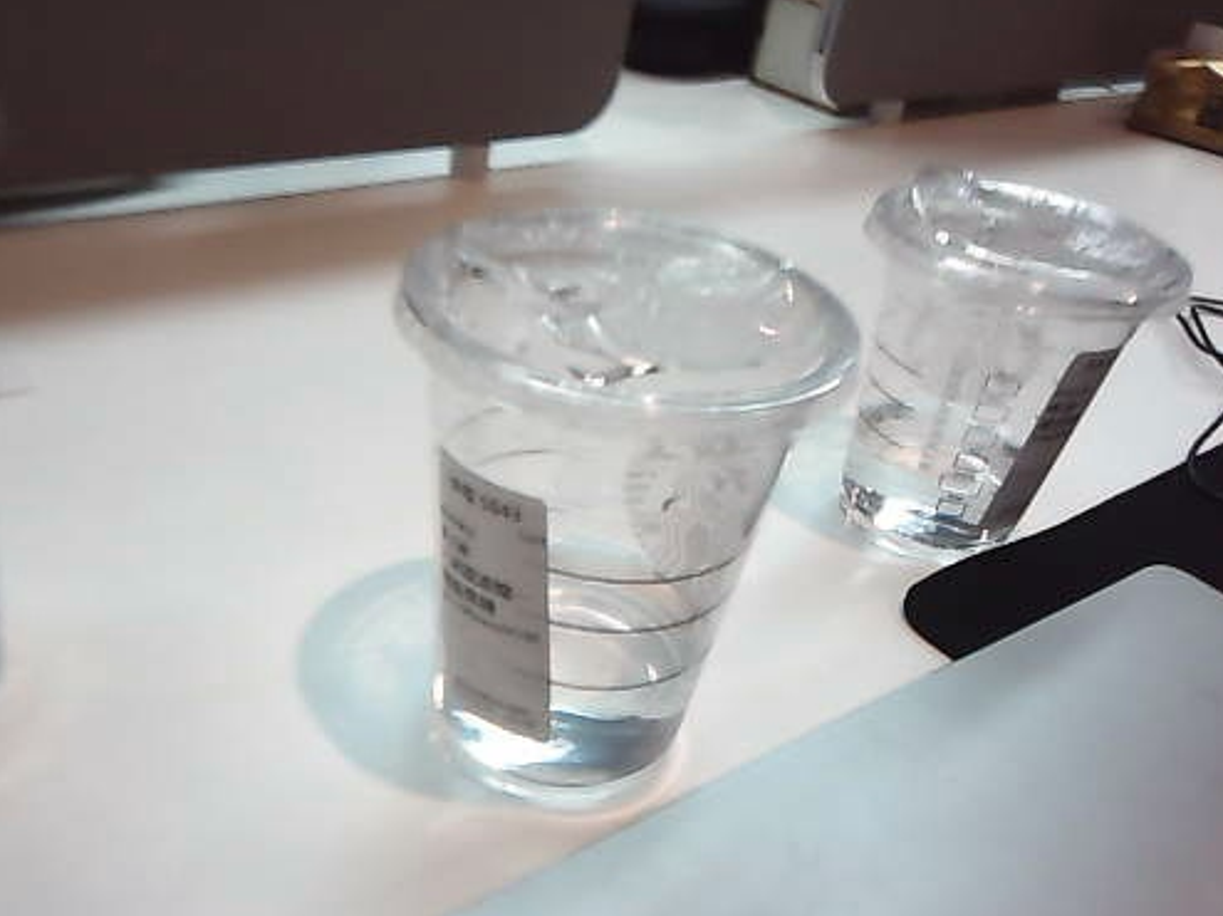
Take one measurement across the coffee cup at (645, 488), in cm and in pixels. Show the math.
Physical size ~ 12.0 cm
Endpoints: (615, 216), (672, 726)
Size in the image = sqrt((672 - 615)**2 + (726 - 216)**2) = 513 px
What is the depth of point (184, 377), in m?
0.439
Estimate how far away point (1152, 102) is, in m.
0.967
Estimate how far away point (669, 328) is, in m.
0.220
